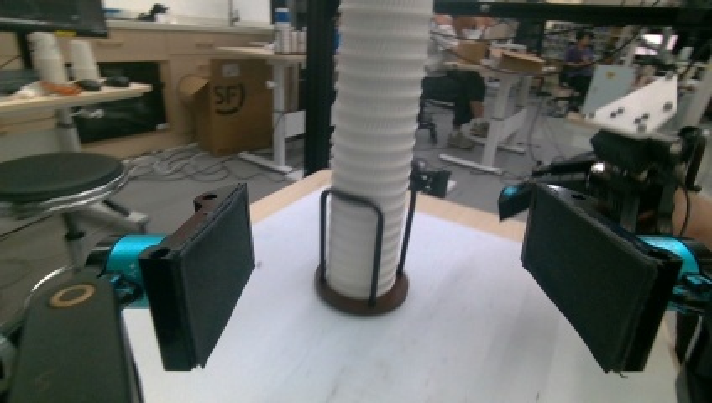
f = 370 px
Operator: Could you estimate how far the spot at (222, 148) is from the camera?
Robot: 255.0 cm
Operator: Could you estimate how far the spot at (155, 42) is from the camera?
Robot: 232.8 cm
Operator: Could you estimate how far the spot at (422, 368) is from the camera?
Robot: 32.4 cm
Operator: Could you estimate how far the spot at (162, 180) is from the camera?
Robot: 212.4 cm
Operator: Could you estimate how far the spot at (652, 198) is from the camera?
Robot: 28.6 cm
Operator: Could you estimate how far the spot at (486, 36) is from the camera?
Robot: 272.8 cm
